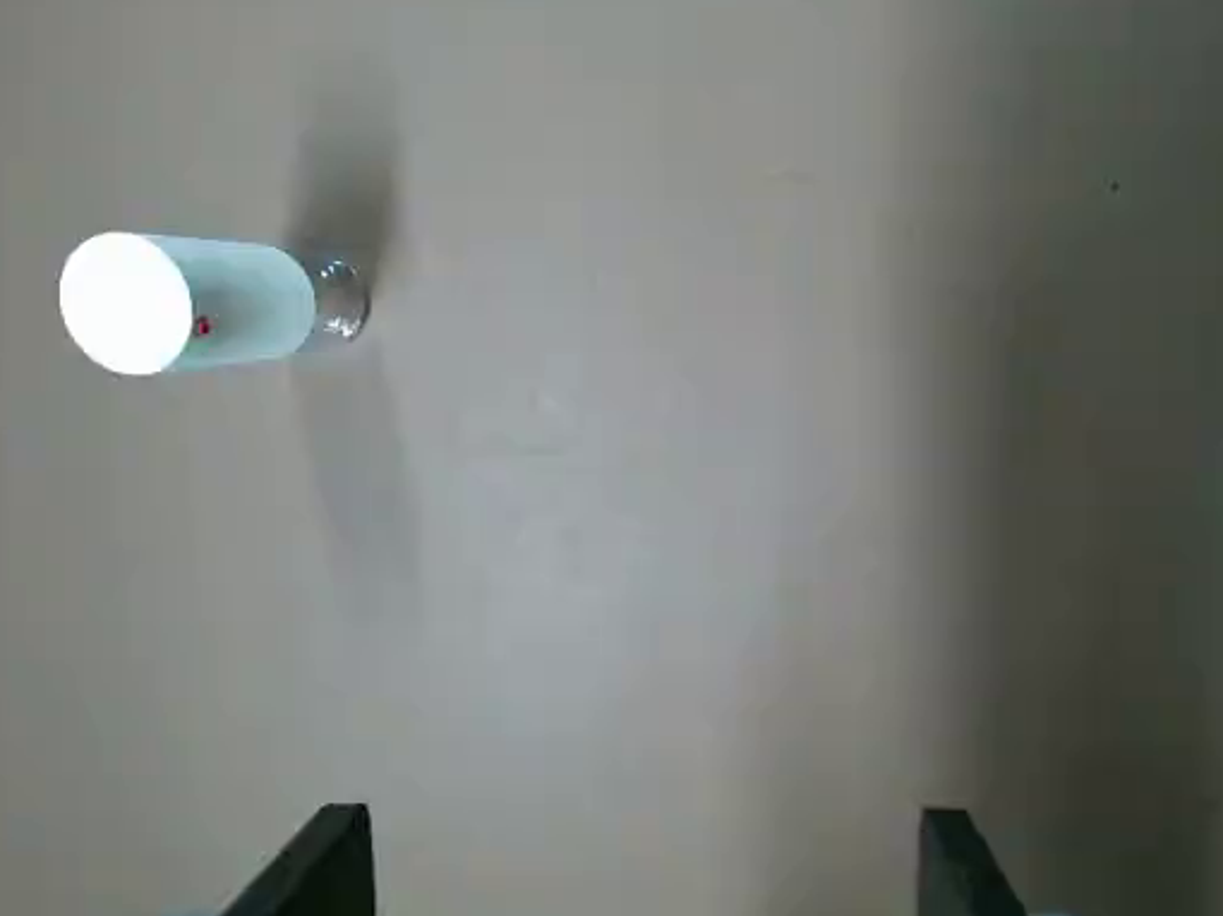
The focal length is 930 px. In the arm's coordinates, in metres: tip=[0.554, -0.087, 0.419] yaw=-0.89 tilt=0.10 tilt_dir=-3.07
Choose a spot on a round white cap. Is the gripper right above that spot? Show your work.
Round white cap: pixel (125, 296)
Spot straight below the gripper: (737, 462)
Error right in the picture ≈ -0.249 m
Error up in the picture ≈ 0.096 m
Picture right, in the arm's axes = (cos(yaw), sin(yaw)) = (cos(-0.89), sin(-0.89)) = (0.629, -0.777)
Picture up, in the arm's axes = (-sin(yaw), cos(yaw)) = (0.777, 0.629)
Move = error right · picture right + error up · picture up = -0.249 · (0.629, -0.777) + 0.096 · (0.777, 0.629) = (-0.082, 0.254) m
Target = tip + move = (0.554, -0.087) + (-0.082, 0.254) = (0.472, 0.167) m
Length of the move = √((-0.082)² + 0.254²) = 0.267 m
Lined up (within 0.02 m)? 0.267 ≥ 0.02, so no
